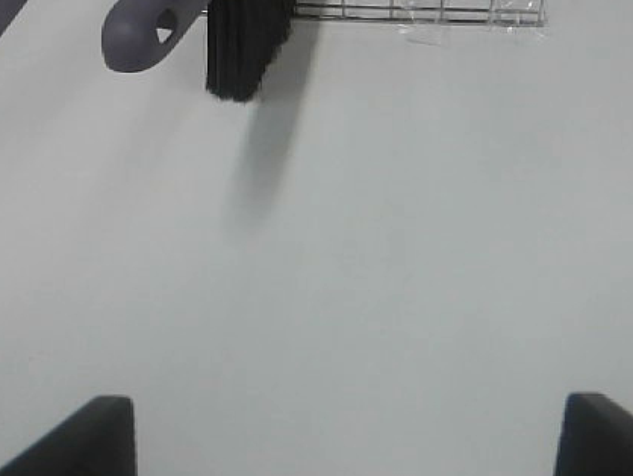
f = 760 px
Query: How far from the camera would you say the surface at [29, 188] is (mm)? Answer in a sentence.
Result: It's roughly 483 mm from the lens.
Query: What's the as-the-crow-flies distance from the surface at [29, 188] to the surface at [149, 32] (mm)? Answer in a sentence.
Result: I get 176 mm.
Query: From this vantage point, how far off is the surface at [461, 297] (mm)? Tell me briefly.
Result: About 406 mm.
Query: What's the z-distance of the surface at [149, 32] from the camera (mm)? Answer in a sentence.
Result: The depth is 354 mm.
